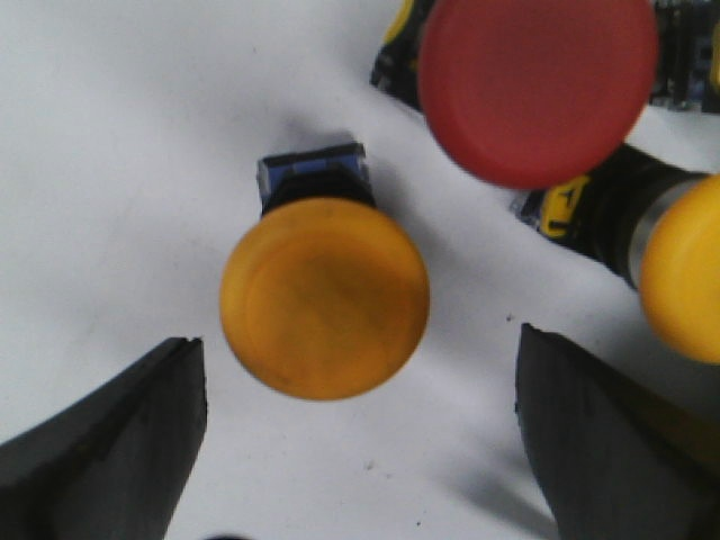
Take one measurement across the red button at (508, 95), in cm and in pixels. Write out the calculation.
Real span ≈ 3.7 cm
Endpoints: (419, 95), (649, 95)
Span in pixels = 649 - 419 = 230 px
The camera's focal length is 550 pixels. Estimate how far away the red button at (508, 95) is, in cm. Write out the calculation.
Depth = focal length × real span / span in pixels = 550 × 3.7 / 230 = 8.8 cm
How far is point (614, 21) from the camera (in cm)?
8.6
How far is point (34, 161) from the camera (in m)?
0.159
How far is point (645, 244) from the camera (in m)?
0.109
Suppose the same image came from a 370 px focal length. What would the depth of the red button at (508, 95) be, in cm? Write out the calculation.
Depth = focal length × real span / span in pixels = 370 × 3.7 / 230 = 6.0 cm
